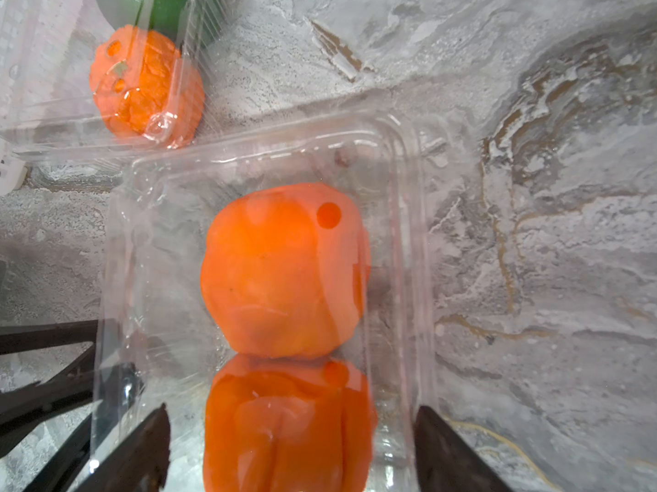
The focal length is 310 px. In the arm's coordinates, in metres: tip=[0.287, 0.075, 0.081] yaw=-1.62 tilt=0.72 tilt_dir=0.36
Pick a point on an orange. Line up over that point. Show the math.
Orange: pixel (290, 422)
Spot straight below the gripper: (299, 414)
Gap right in the picture ≈ -0.003 m
Gap up in the picture ≈ -0.003 m
Picture right, in the arm's axes = (cos(yaw), sin(yaw)) = (cos(-1.62), sin(-1.62)) = (-0.049, -0.999)
Picture up, in the arm's axes = (-sin(yaw), cos(yaw)) = (0.999, -0.049)
Move = gap right · picture right + gap up · picture up = -0.003 · (-0.049, -0.999) + (-0.003) · (0.999, -0.049) = (-0.003, 0.003) m
Target = tip + move = (0.287, 0.075) + (-0.003, 0.003) = (0.284, 0.078) m
Distance to move = √((-0.003)² + 0.003²) = 0.004 m
Lined up before moving (within 0.02 m)? 0.004 < 0.02, so yes
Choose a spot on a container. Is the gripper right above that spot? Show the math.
Container: pixel (355, 153)
Spot straight below the gripper: (299, 414)
Gap right in the picture ≈ 0.016 m
Gap up in the picture ≈ 0.116 m
Picture right, in the arm's axes = (cos(yaw), sin(yaw)) = (cos(-1.62), sin(-1.62)) = (-0.049, -0.999)
Picture up, in the arm's axes = (-sin(yaw), cos(yaw)) = (0.999, -0.049)
Move = gap right · picture right + gap up · picture up = 0.016 · (-0.049, -0.999) + 0.116 · (0.999, -0.049) = (0.115, -0.022) m
Target = tip + move = (0.287, 0.075) + (0.115, -0.022) = (0.402, 0.053) m
Distance to move = √(0.115² + (-0.022)²) = 0.117 m
Lined up (within 0.02 m)? 0.117 ≥ 0.02, so no
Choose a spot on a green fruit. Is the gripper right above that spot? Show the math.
Green fruit: pixel (122, 2)
Spot straight below the gripper: (299, 414)
Gap right in the picture ≈ -0.108 m
Gap up in the picture ≈ 0.196 m
Picture right, in the arm's axes = (cos(yaw), sin(yaw)) = (cos(-1.62), sin(-1.62)) = (-0.049, -0.999)
Picture up, in the arm's axes = (-sin(yaw), cos(yaw)) = (0.999, -0.049)
Move = gap right · picture right + gap up · picture up = -0.108 · (-0.049, -0.999) + 0.196 · (0.999, -0.049) = (0.201, 0.098) m
Target = tip + move = (0.287, 0.075) + (0.201, 0.098) = (0.488, 0.173) m
Distance to move = √(0.201² + 0.098²) = 0.224 m
Lined up (within 0.02 m)? 0.224 ≥ 0.02, so no
